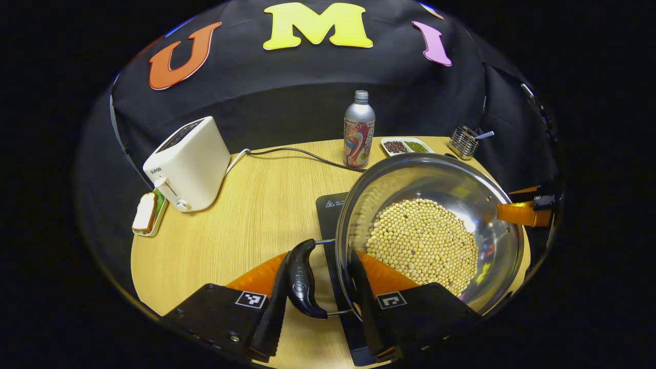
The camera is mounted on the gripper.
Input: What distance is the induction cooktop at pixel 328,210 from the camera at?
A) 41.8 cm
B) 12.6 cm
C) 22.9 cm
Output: C) 22.9 cm
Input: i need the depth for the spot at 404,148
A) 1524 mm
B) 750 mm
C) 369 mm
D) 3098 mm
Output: C) 369 mm
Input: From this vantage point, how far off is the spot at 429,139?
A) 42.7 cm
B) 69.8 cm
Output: A) 42.7 cm
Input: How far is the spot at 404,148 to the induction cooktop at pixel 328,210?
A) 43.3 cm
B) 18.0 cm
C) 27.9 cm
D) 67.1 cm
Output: C) 27.9 cm
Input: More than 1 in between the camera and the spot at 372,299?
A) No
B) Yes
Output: B) Yes
